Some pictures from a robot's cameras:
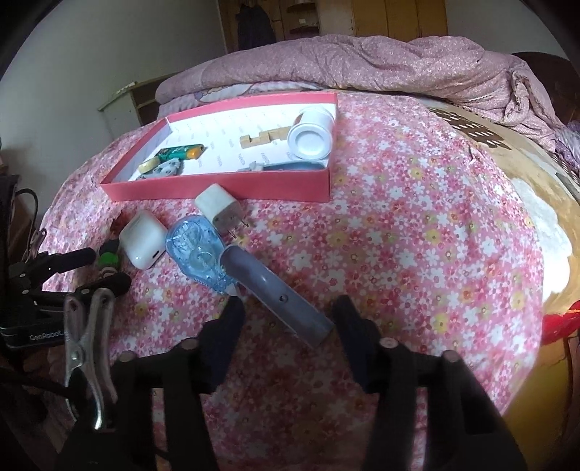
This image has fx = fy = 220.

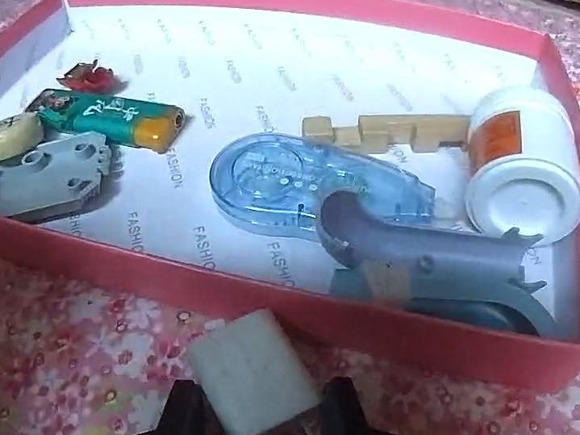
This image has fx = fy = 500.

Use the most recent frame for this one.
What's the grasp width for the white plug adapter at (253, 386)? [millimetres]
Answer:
roughly 24 mm
